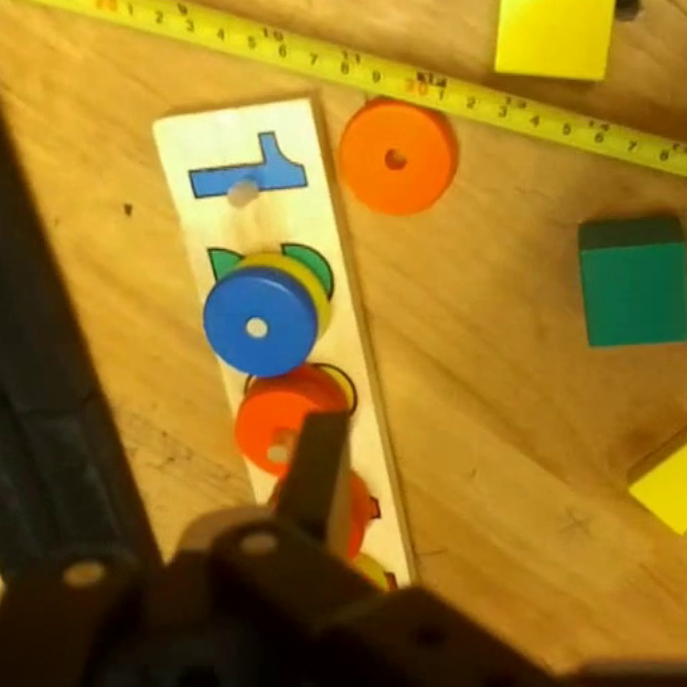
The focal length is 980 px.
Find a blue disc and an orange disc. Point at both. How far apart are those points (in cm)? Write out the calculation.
Blue disc: pixel (258, 308), depth ≈ 31.1 cm
Orange disc: pixel (401, 141), depth ≈ 30.4 cm
Gap across the image ≈ 6.9 cm
Depth gap = 31.1 - 30.4 = 0.7 cm
Distance = √(gap across the image² + depth gap²) = √(6.9² + 0.7²) = 6.9 cm
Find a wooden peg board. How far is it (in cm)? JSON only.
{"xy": [246, 144], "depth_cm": 31.0}
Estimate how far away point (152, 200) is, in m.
0.34
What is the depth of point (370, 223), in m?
0.33
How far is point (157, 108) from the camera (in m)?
0.32
